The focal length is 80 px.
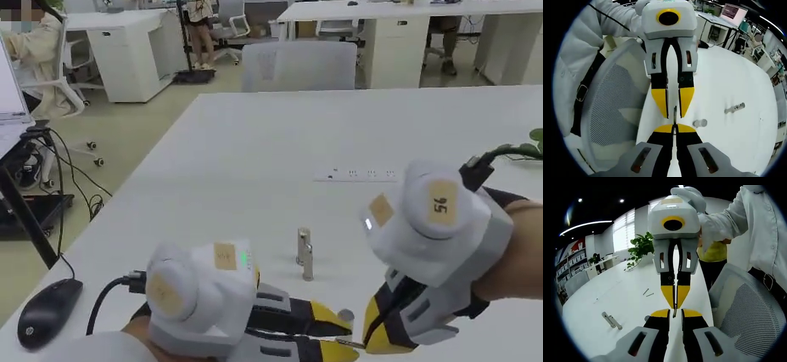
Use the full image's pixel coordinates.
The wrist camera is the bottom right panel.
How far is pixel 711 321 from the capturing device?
0.19 m

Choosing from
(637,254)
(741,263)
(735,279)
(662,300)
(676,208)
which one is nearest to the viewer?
(676,208)

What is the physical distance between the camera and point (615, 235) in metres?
2.71

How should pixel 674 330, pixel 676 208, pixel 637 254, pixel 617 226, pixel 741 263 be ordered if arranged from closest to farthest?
pixel 676 208 → pixel 674 330 → pixel 637 254 → pixel 741 263 → pixel 617 226

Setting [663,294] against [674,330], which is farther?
[674,330]

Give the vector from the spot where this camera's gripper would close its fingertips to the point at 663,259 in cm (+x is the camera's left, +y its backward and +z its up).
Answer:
(2.2, -1.1, 8.4)

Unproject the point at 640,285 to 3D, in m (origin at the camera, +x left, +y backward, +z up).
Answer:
(0.195, -0.412, -0.063)

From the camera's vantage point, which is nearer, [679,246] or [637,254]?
[679,246]

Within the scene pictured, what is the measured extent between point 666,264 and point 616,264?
11.037 ft

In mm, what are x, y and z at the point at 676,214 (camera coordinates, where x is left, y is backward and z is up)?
(-2, -65, 65)

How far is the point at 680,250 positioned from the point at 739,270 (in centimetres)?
22.2

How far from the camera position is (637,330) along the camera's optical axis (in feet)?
0.18

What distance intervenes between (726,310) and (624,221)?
162.37 inches

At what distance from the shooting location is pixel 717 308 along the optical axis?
24.0cm

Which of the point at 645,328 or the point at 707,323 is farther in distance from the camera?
the point at 707,323

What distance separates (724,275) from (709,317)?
0.557ft

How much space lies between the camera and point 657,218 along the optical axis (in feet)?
0.23

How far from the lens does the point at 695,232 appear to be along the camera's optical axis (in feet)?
0.31

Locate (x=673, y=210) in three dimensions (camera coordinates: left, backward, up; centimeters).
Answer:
(0.1, -6.1, 6.8)

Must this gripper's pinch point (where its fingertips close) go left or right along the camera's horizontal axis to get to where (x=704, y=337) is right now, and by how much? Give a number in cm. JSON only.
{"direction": "right", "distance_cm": 2.0}

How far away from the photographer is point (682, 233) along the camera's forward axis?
100 mm

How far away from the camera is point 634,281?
47.0cm

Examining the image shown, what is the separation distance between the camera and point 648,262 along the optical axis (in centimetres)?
81.6

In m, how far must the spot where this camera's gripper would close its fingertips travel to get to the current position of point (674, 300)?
0.02

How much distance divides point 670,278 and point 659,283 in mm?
318

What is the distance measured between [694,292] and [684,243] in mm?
267

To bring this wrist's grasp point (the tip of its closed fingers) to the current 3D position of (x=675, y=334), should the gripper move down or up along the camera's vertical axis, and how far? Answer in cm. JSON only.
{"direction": "down", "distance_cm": 10.6}
